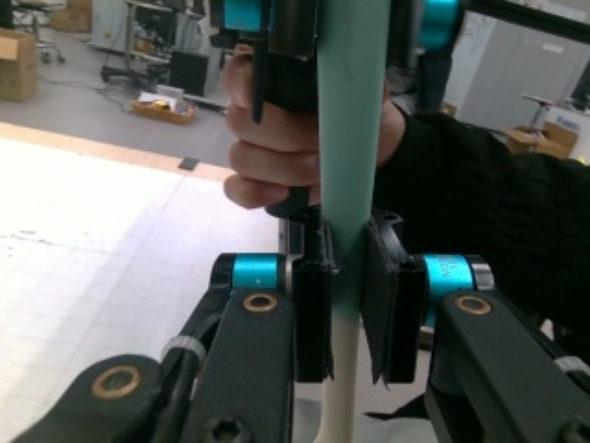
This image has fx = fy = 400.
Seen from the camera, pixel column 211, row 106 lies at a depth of 3.28 metres.
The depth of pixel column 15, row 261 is 0.30 metres.
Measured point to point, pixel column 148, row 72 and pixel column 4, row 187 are 3.43 metres apart.
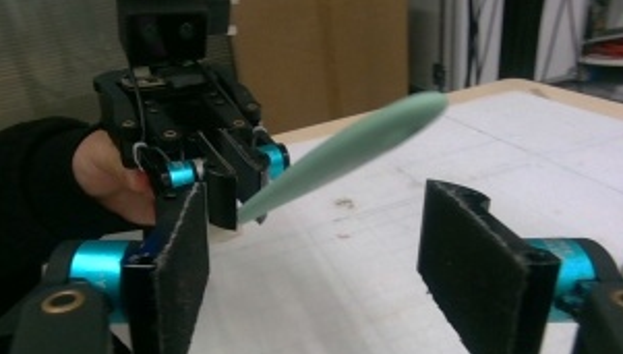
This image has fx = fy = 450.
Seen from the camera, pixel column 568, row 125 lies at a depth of 0.53 metres.
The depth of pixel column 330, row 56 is 1.84 metres.
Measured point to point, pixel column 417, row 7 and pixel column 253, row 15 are 1.01 metres apart.
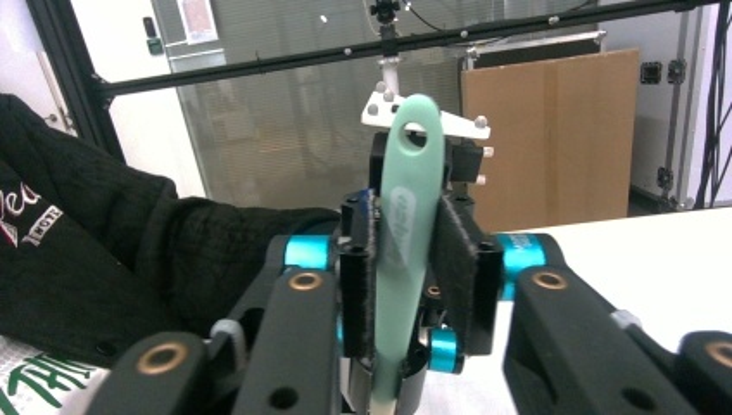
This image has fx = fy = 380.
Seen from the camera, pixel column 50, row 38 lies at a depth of 0.88 metres.
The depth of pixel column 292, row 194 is 2.26 metres.
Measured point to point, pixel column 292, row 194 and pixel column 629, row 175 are 1.75 metres apart.
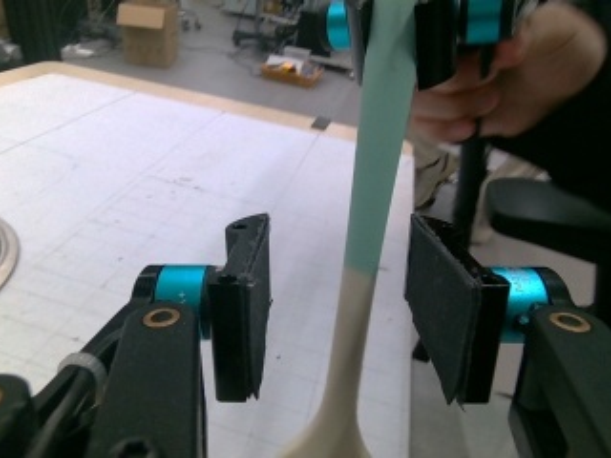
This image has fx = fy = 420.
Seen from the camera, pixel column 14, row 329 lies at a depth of 0.22 metres.
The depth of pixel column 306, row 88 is 2.76 metres.
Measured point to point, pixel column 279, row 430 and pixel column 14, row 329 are 0.15 metres apart.
